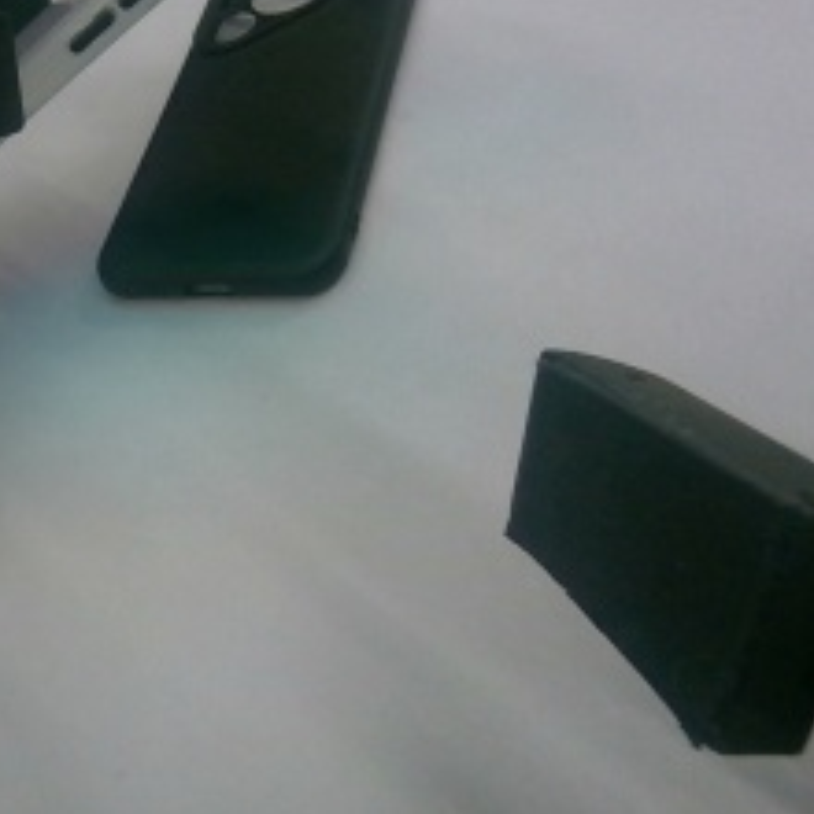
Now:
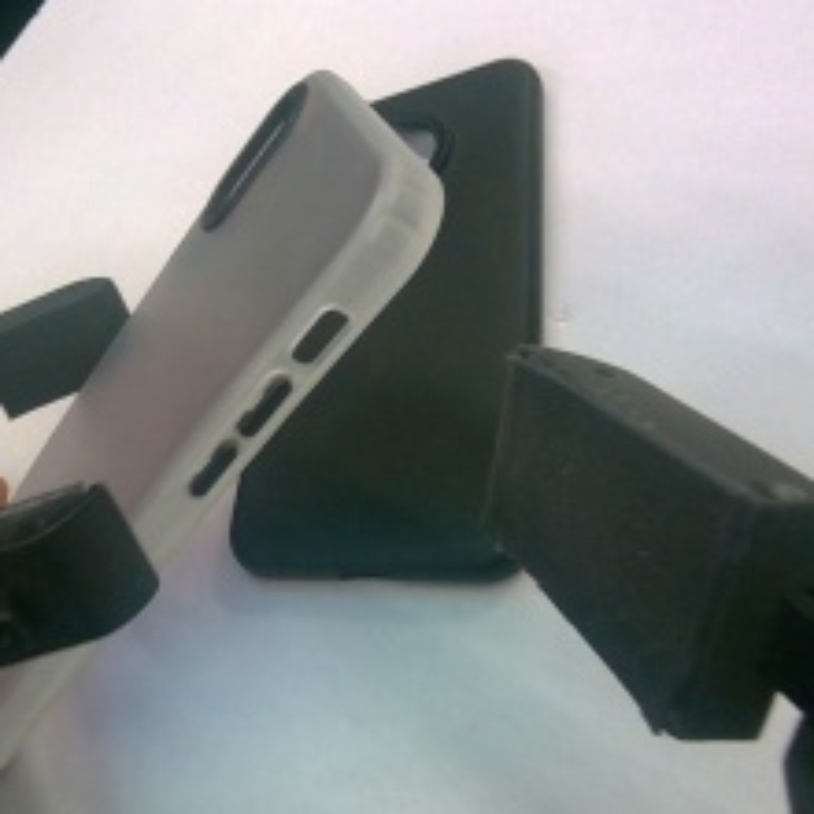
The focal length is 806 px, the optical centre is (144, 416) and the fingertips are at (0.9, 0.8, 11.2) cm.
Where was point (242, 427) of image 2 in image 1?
out of view
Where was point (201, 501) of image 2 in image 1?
[78, 56]
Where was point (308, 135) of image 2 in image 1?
out of view
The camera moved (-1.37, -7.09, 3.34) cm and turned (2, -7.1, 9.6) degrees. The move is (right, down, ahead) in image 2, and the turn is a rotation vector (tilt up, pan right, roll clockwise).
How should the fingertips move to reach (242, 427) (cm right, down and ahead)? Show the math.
Same point in image 1: out of view, so can't triangulate
Depth ≈ 11.2 cm
Right of the camera = (x - centre x) × depth / focal length = (242 - 144) × 11.2 / 806 = 1.4 cm
Down from the camera = (y - centre y) × depth / focal length = (427 - 416) × 11.2 / 806 = 0.2 cm
From the fingertips = (right, down, depth) - fingertips = (1.4, 0.2, 11.2) - (0.9, 0.8, 11.2) = (0.5, -0.6, 0.0) cm
If I closed now, would that point be between the fingertips? yes
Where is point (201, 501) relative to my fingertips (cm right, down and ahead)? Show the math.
Same point in image 1: (78, 56)
Lens distortion: small
Corrected for the turn = (78, 56) rotated by (-2, 7.1, -9.6) degrees = (122, 99)
Parallax in y = 99 - 501 = -402 px
Pixels from centre = 99 - 416 = -317 px
Depth = (focal length × move down - pixels from centre × move ahead) / parallax = (806 × (-7.09) - (-317) × 3.34) / (-402) = (-5714.54 - (-1058.78)) / (-402) = -4655.76 / (-402) = 11.6 cm
Right of the camera = (x - centre x) × depth / focal length = (201 - 144) × 11.6 / 806 = 0.8 cm
Down from the camera = (y - centre y) × depth / focal length = (501 - 416) × 11.6 / 806 = 1.2 cm
From the fingertips = (right, down, depth) - fingertips = (0.8, 1.2, 11.6) - (0.9, 0.8, 11.2) = (-0.1, 0.4, 0.4) cm
If I closed now, would that point be between the fingertips? yes
